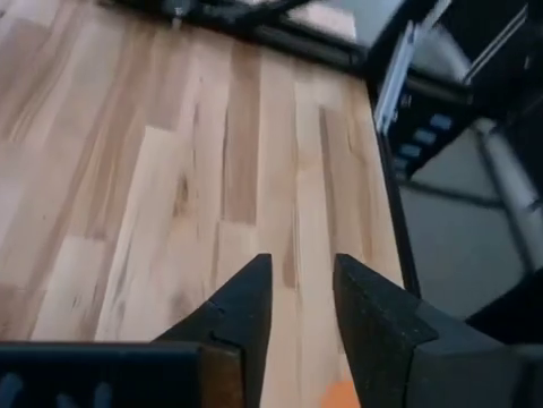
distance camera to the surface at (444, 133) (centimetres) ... 71
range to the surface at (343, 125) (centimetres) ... 53
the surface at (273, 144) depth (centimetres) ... 47
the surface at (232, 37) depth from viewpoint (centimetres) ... 54
